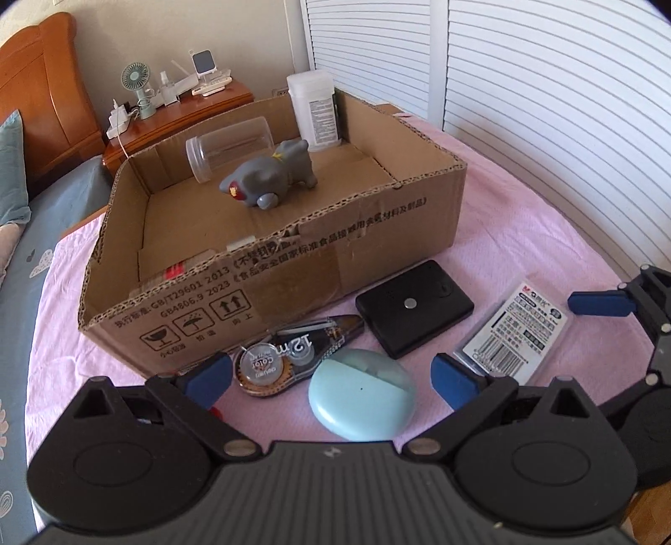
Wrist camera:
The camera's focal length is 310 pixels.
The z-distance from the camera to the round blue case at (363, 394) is 15.4cm.
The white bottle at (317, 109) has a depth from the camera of 28.3cm.
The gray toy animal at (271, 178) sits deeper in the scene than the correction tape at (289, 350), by 3.7cm.
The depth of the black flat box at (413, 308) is 19.8cm.
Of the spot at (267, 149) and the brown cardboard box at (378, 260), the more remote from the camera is the spot at (267, 149).
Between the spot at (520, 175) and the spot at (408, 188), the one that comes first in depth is the spot at (408, 188).
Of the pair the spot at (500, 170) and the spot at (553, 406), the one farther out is the spot at (500, 170).
